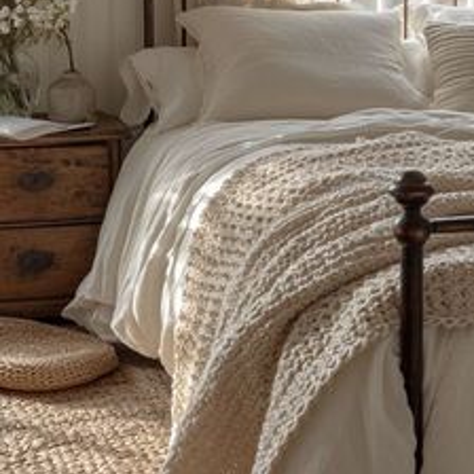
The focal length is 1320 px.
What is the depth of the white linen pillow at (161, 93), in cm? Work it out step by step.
Edges: (162, 46), (162, 130)
Actual size ≈ 24.2 cm
Size in the image = 130 - 46 = 84 px
Depth = focal length × actual size / size in the image = 1320 × 24.2 / 84 = 380.3 cm
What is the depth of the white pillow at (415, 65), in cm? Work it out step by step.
Edges: (417, 39), (427, 99)
Actual size ≈ 18.2 cm
Size in the image = √((427 - 417)² + (99 - 39)²) = 61 px
Depth = focal length × actual size / size in the image = 1320 × 18.2 / 61 = 393.8 cm
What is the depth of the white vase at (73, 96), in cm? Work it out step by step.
Edges: (70, 70), (70, 122)
Actual size ≈ 14.8 cm
Size in the image = 122 - 70 = 52 px
Depth = focal length × actual size / size in the image = 1320 × 14.8 / 52 = 375.7 cm
